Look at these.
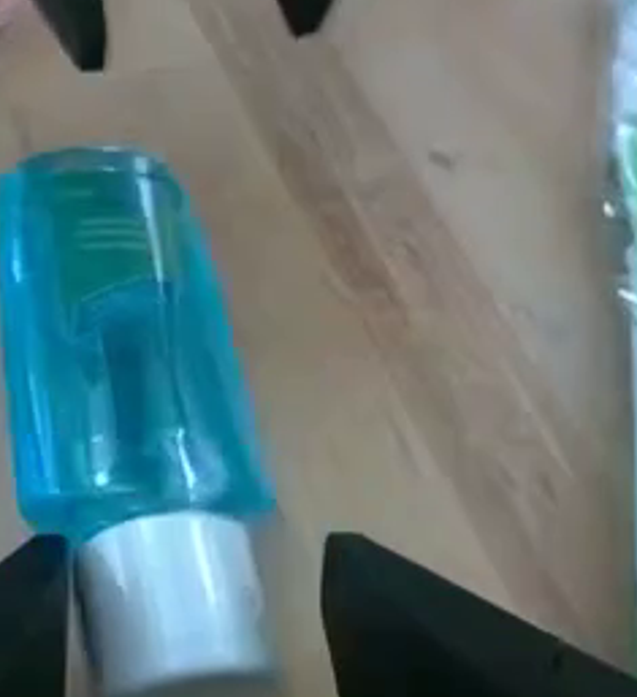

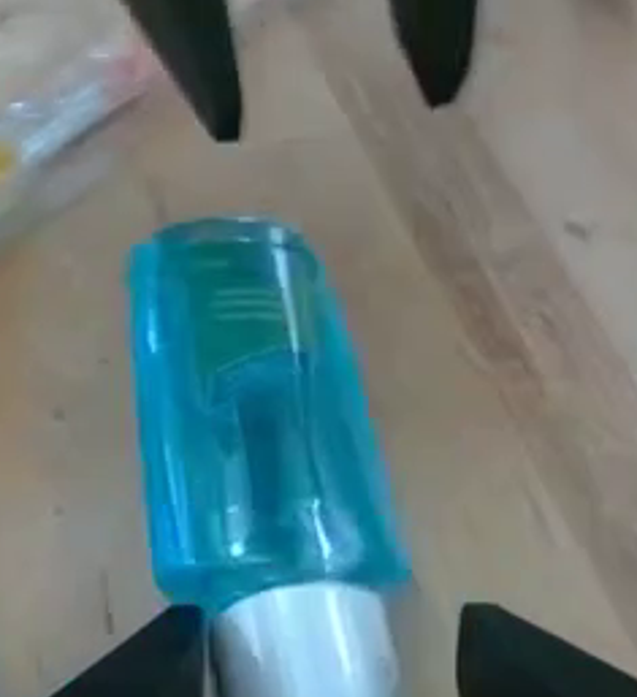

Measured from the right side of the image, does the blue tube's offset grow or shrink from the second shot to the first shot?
grow
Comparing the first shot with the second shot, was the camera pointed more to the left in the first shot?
no
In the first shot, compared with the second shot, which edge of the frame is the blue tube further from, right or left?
right
